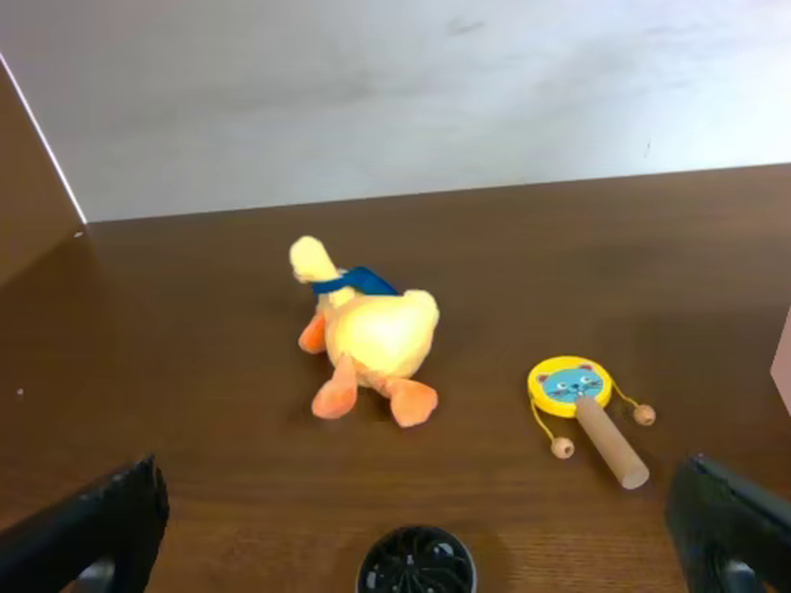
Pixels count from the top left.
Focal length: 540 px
Is the duck at 366,336 outside the sphere of radius 100mm centered on the gripper fingertips? -> yes
Which side should the gripper move toward to increase its distance from the rattle drum at 584,406? -> left
